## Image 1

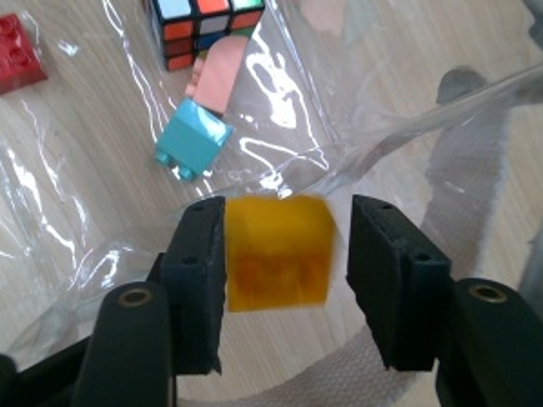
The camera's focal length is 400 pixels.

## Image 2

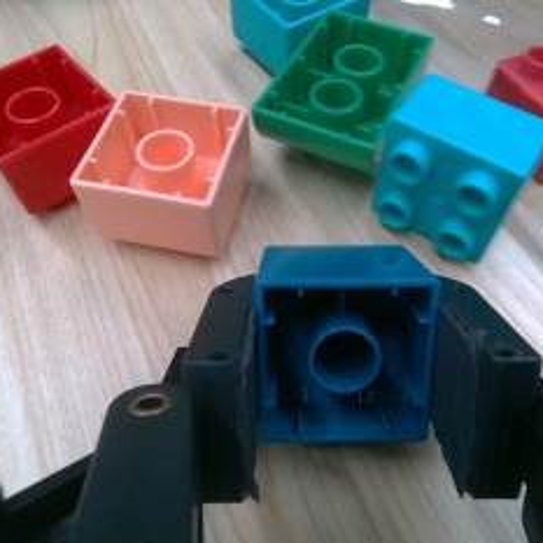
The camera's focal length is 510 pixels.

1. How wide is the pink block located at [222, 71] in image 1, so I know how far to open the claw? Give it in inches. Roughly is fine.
1 inch
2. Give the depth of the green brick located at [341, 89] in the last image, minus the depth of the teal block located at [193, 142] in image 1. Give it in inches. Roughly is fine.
-4 inches
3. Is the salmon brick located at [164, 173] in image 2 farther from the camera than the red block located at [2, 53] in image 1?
no
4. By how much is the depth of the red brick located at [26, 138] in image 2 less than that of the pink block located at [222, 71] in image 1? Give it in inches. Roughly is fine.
4 inches
